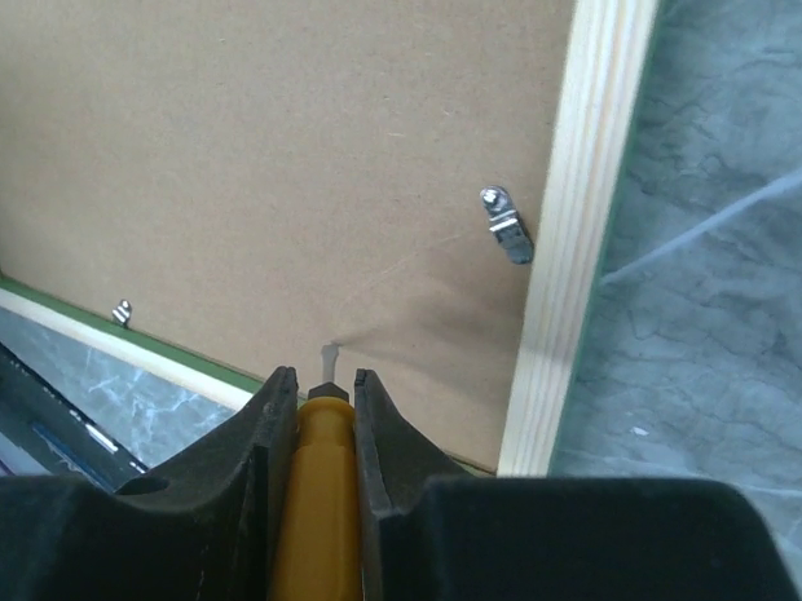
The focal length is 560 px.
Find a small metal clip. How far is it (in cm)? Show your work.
Position in the image: (509, 226)
Edge pixels: (487, 187), (524, 262)
Apparent span = √((524 - 487)² + (262 - 187)²) = 84 px
True span ≈ 2.4 cm
Depth = focal length · true span / apparent span = 560 · 2.4 / 84 = 16.0 cm
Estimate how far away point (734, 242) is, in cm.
13.6
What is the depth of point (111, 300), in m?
0.283
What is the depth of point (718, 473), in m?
0.167
